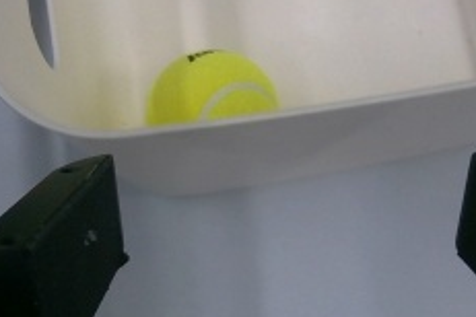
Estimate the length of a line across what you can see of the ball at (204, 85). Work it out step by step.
True size ≈ 5.6 cm
Opposite edges: (150, 92), (269, 78)
Size in pixels = √((269 − 150)² + (92 − 78)²) = 120 px
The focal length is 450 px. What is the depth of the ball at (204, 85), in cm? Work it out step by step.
Depth = focal length × true size ÷ size in pixels = 450 × 5.6 ÷ 120 = 21.0 cm
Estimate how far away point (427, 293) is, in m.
0.26
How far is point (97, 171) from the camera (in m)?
0.09
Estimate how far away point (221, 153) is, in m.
0.15
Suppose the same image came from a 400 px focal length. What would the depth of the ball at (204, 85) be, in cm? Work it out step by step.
Depth = focal length × true size ÷ size in pixels = 400 × 5.6 ÷ 120 = 18.7 cm
